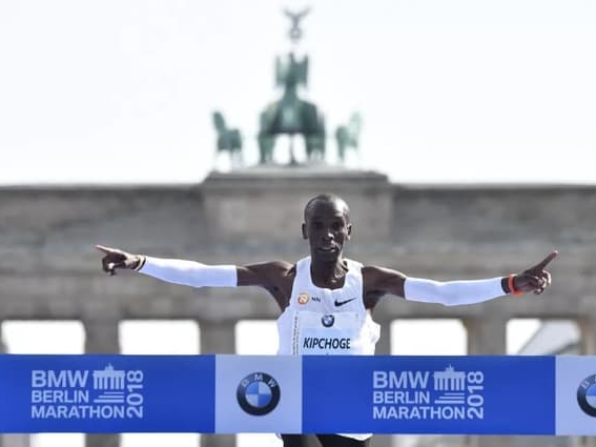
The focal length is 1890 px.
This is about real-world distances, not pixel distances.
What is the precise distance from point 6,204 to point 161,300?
5413 millimetres

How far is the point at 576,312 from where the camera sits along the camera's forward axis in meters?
56.9

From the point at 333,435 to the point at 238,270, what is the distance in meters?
1.13

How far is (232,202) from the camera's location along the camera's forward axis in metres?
56.2

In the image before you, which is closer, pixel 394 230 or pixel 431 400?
pixel 431 400

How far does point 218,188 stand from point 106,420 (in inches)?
1808

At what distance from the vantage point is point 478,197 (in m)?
55.9

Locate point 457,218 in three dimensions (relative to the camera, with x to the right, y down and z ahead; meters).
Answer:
(4.70, -0.15, 55.80)

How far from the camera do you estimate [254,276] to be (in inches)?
416

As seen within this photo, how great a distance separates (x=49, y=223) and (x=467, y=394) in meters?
46.7

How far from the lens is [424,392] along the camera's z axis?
10.2m

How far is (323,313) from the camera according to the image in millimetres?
10258

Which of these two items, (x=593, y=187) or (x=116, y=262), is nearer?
(x=116, y=262)

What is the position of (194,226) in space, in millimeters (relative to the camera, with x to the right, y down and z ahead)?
(-3075, 94, 56552)

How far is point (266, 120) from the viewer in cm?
5700

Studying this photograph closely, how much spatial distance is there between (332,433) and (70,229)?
46.5m

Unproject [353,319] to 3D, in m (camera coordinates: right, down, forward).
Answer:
(0.30, 0.52, 10.31)

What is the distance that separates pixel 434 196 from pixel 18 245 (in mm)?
12404

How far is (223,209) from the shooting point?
184 ft

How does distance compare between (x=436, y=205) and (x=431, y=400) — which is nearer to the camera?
(x=431, y=400)

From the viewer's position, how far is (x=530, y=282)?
1036 centimetres
